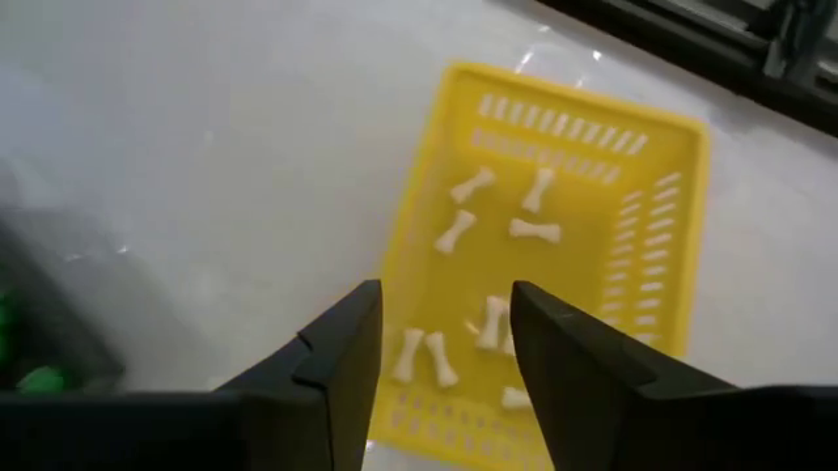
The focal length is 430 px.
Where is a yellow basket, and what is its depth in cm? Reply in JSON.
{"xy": [563, 249], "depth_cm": 21.4}
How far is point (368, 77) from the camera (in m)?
0.247
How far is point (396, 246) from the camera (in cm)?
16.0
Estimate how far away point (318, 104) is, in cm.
24.3
